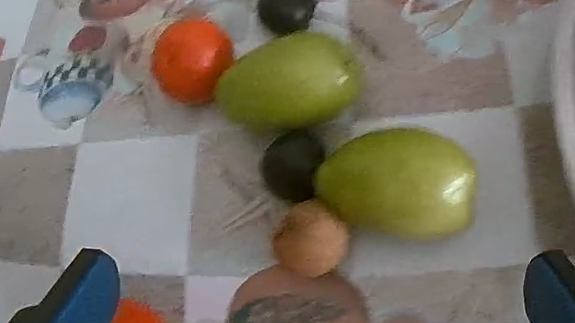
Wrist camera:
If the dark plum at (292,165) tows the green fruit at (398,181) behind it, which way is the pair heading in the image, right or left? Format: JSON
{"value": "left"}
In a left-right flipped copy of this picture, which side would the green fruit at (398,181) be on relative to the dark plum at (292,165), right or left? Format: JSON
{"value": "left"}
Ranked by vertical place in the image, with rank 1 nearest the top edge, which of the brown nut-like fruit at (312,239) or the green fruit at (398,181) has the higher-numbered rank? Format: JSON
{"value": "the brown nut-like fruit"}
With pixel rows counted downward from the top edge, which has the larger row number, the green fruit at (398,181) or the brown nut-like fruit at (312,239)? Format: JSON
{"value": "the brown nut-like fruit"}
